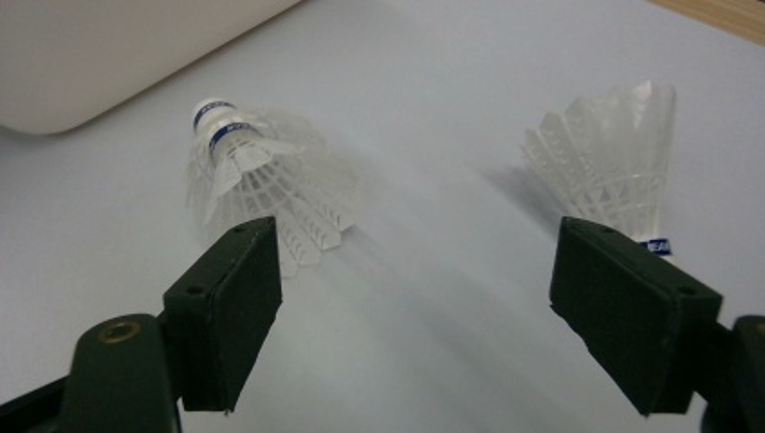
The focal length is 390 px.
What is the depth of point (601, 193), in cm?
15.4
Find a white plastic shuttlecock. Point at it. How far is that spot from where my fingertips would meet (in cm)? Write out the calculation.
Where the fingertips would meet: at (412, 239), depth ≈ 11.2 cm
White plastic shuttlecock: at (287, 166), depth ≈ 20.3 cm
Ahead = object depth - fingertip depth = 20.3 - 11.2 = 9.1 cm
Right of the fingertips ≈ -5.8 cm
Down from the fingertips ≈ -3.2 cm
Distance = sqrt(ahead^2 + right^2 + down^2) = sqrt(9.1^2 + (-5.8)^2 + (-3.2)^2) = 11.3 cm
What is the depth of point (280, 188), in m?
0.199
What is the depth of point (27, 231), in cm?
19.0
